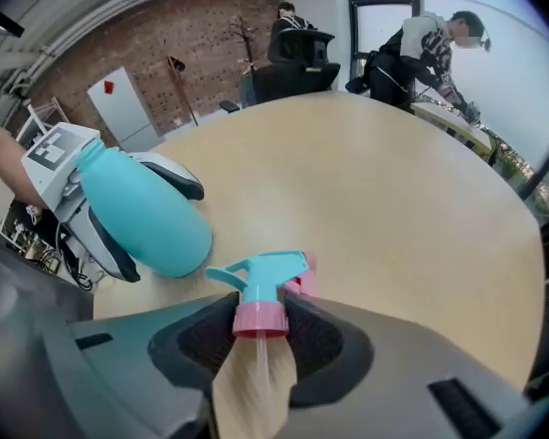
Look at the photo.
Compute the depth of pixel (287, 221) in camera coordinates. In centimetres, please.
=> about 19.7 centimetres
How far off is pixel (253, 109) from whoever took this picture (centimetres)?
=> about 48.9 centimetres
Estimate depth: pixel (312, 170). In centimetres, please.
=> about 25.1 centimetres
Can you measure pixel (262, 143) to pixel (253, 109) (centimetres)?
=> about 29.8 centimetres
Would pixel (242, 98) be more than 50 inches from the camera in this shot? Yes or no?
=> yes
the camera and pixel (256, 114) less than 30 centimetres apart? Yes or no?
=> no
